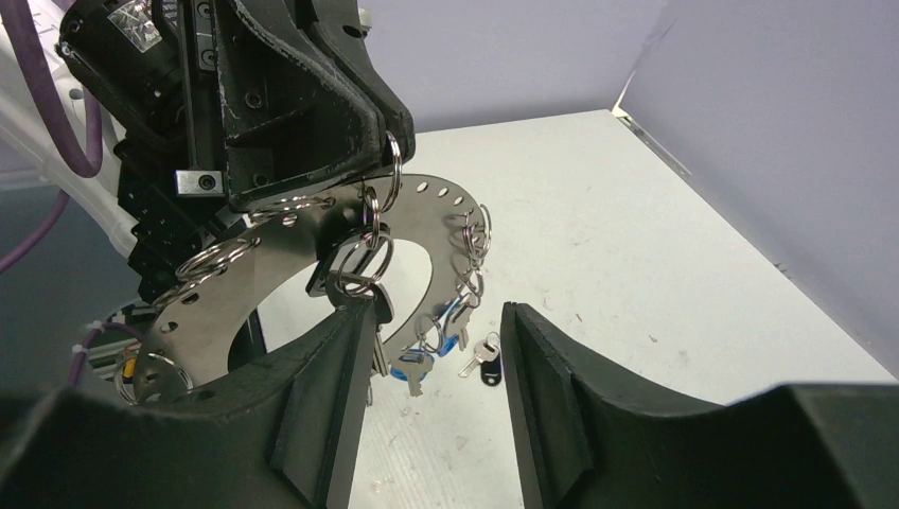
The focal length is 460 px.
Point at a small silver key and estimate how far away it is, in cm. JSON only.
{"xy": [485, 350], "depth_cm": 50.0}
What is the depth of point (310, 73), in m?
0.136
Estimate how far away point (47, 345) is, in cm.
42.8
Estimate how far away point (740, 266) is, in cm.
66.6
